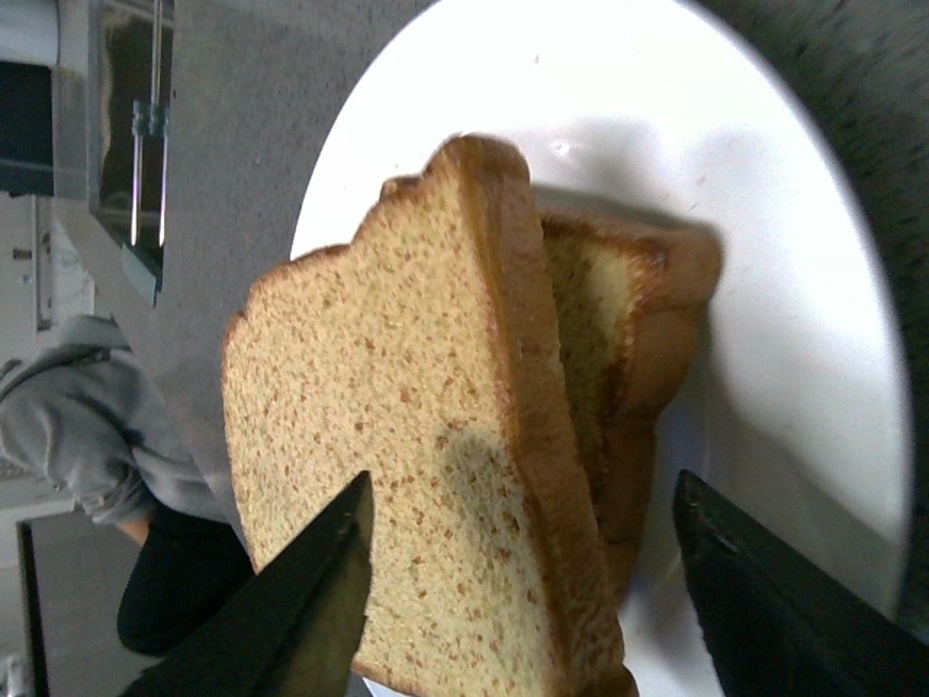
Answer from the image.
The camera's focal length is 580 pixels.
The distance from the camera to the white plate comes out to 9.8 cm.
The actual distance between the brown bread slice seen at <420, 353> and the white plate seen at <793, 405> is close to 6.8 cm.
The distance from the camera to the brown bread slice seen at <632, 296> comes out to 10.2 cm.
